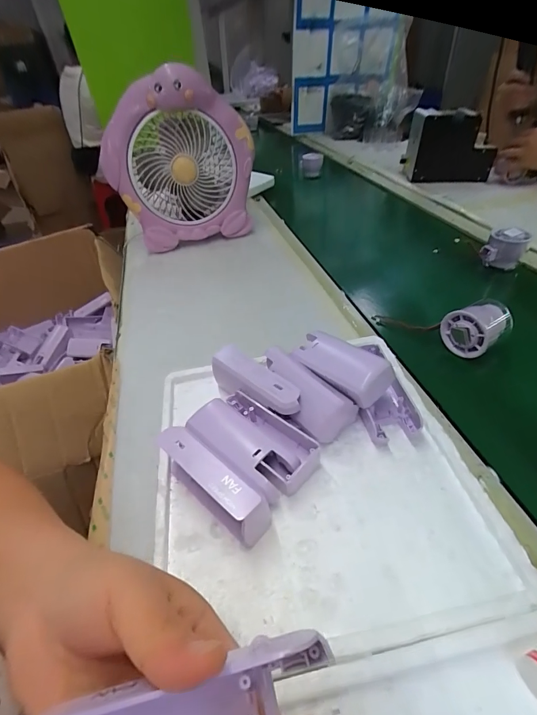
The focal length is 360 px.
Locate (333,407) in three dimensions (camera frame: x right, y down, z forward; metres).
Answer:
(0.056, 0.044, 0.310)

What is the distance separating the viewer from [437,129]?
821 mm

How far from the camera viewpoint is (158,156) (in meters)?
0.595

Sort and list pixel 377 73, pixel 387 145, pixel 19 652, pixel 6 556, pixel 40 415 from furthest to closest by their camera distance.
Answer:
pixel 377 73 > pixel 387 145 > pixel 40 415 > pixel 6 556 > pixel 19 652

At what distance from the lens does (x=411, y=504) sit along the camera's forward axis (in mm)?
281

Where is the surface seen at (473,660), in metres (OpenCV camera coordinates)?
(0.118, 0.175, 0.206)

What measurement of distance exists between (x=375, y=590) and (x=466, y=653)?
0.182 ft

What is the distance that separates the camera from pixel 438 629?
21.5 cm

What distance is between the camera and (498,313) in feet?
1.410

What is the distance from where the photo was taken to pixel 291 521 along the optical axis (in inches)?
10.98

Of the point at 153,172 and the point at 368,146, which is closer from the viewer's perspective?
the point at 153,172

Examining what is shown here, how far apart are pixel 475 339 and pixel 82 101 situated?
2.071 m

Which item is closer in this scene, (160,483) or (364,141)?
(160,483)

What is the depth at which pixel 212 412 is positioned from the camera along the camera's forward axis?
335mm

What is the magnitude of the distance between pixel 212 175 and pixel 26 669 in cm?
68.9

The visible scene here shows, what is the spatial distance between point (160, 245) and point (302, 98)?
1.146 metres

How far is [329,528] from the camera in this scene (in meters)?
0.272

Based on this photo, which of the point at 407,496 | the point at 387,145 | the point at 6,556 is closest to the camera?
the point at 6,556

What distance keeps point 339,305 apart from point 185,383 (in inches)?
10.16

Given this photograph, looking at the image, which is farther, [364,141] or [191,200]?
[364,141]

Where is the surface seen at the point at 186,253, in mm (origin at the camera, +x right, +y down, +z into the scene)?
(-159, -200, 693)

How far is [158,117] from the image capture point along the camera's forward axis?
0.585 metres

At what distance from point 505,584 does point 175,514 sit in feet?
0.779
